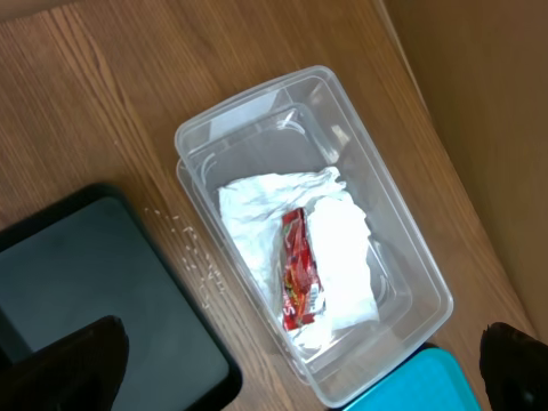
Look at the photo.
**Question:** Along the viewing direction, how far away is point (22, 202)?
**Answer:** 0.407 m.

**Question:** Tell me how far it is between point (45, 134) and point (352, 46).
**Answer:** 0.400 m.

**Question:** Is point (45, 134) more remote from the camera than point (352, 46)? Write 1 for yes and 0 for no.
**Answer:** 0

**Question:** Need depth of point (372, 320) from the camera.
**Answer:** 0.472 m.

**Question:** Say which is nearer to the lens: point (496, 34) or point (367, 109).
**Answer:** Point (496, 34).

**Question:** Point (547, 389) is how far from the camera?
**Answer:** 0.066 m.

**Question:** dist point (372, 320) to point (22, 202)?
**Answer:** 0.423 m.

